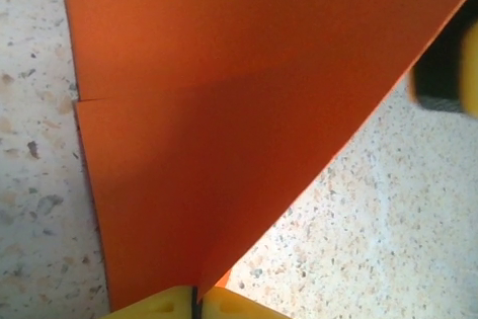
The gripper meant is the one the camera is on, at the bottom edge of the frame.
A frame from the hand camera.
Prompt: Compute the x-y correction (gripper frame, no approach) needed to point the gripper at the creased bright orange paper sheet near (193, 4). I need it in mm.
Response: To line the gripper up with the creased bright orange paper sheet near (193, 4) in its own frame, it should move 2 mm to the left and 64 mm up.

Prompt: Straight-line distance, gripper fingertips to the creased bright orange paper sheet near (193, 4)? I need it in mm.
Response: The creased bright orange paper sheet near (193, 4) is 72 mm away.

